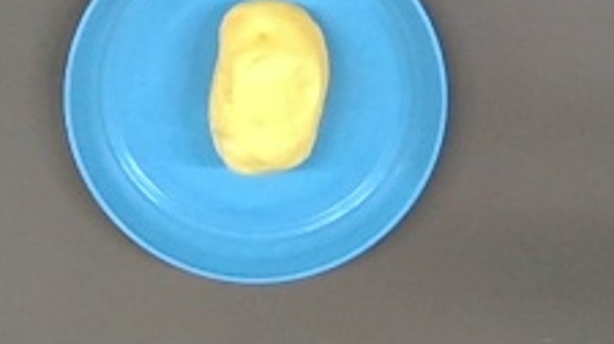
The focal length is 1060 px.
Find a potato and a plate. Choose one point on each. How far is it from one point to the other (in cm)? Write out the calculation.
Potato: at (274, 69), depth ~ 51.8 cm
Plate: at (140, 64), depth ~ 56.0 cm
Gap across the image ~ 7.2 cm
Depth gap = 56.0 - 51.8 = 4.2 cm
Straight-line distance = sqrt(gap across the image**2 + depth gap**2) = sqrt(7.2**2 + 4.2**2) = 8.3 cm
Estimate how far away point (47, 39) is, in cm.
56.1
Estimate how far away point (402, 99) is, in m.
0.562
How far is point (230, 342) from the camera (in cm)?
59.4
